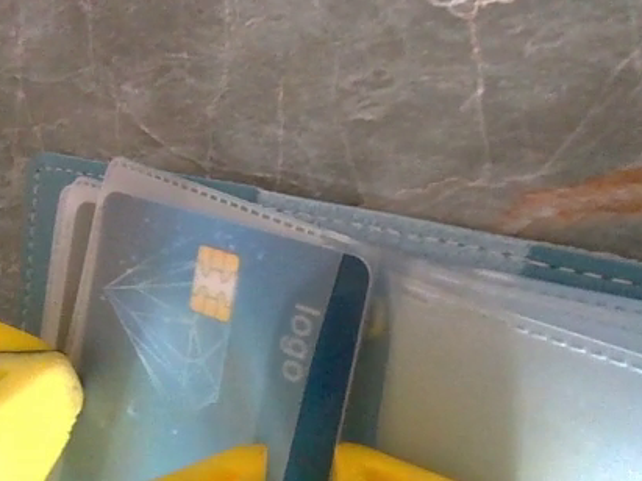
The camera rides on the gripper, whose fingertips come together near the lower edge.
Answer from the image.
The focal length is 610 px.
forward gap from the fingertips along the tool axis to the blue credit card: 1.5 cm
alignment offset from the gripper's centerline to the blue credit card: left: 1.3 cm, then up: 1.7 cm
